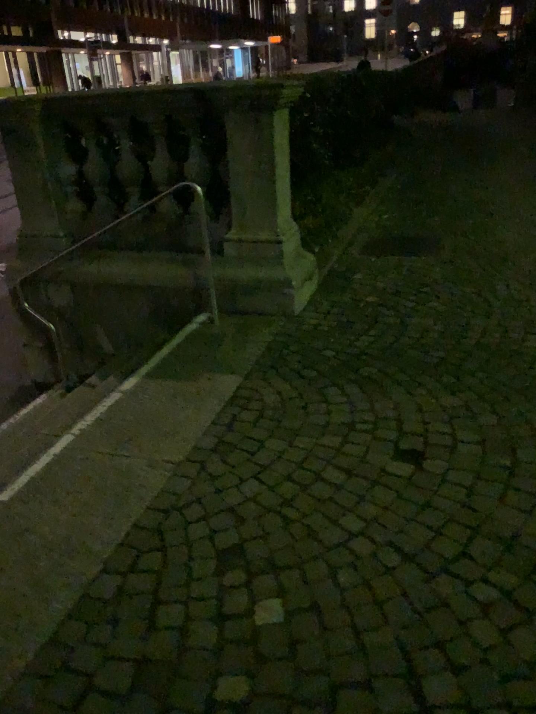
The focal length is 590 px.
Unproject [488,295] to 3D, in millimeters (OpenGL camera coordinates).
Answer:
(1499, 362, -3992)

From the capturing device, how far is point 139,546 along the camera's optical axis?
6.71 ft

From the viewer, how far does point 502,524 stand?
6.61ft

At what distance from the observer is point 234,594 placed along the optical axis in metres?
1.84

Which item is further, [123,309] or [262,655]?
[123,309]

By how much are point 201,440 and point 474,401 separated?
1.28 m

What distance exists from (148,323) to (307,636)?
2986 mm

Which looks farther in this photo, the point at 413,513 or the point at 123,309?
the point at 123,309

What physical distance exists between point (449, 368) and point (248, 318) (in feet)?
4.63

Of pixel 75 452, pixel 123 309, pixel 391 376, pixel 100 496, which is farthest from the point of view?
pixel 123 309

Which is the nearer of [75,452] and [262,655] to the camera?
[262,655]

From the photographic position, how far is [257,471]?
7.89ft

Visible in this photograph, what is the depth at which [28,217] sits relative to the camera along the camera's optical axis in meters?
4.43

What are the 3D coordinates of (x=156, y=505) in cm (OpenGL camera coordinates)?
(-42, -59, -225)

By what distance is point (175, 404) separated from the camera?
295 cm

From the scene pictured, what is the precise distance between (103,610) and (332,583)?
2.32 feet

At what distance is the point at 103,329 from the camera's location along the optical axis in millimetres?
4465

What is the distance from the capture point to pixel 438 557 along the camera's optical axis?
6.25 feet

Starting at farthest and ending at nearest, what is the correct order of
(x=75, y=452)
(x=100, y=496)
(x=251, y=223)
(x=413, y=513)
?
1. (x=251, y=223)
2. (x=75, y=452)
3. (x=100, y=496)
4. (x=413, y=513)

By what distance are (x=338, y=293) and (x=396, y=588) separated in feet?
9.04

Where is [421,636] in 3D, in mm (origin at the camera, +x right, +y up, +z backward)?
(430, -798, -1641)

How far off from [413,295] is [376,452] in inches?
76.1

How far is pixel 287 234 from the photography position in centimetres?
392
